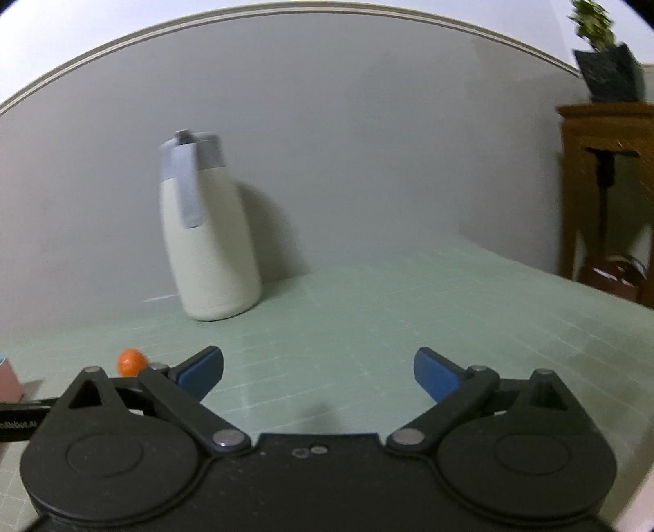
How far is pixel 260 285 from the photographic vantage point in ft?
1.54

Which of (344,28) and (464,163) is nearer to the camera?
(344,28)

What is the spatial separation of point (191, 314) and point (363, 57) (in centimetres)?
57.4

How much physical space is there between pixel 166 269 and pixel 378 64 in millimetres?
578

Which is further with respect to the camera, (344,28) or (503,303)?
(344,28)

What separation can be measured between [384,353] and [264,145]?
1.335 ft

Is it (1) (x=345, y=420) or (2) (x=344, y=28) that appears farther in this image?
(2) (x=344, y=28)

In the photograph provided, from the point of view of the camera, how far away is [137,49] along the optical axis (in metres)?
0.39

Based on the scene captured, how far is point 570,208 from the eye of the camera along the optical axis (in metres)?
0.65

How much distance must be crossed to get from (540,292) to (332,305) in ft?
0.97

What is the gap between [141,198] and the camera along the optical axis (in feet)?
1.55

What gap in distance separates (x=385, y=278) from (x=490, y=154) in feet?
1.44

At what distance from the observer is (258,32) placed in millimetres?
435

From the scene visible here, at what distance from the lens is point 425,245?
2.043 feet

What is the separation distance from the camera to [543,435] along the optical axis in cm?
4.8

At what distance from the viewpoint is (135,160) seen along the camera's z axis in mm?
451

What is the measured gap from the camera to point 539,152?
0.64 metres

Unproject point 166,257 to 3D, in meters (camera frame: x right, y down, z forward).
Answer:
(-0.280, -0.038, 0.509)

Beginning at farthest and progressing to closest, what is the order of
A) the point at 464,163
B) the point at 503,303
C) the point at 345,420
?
the point at 464,163 → the point at 503,303 → the point at 345,420

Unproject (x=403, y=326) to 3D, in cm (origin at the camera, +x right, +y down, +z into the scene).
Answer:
(9.5, 5.5, 33.6)

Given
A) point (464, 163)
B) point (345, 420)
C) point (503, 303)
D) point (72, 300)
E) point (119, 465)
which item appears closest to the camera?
point (119, 465)

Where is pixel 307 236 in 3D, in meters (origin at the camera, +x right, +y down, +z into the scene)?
(-0.021, -0.076, 0.561)

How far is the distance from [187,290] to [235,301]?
0.07 m
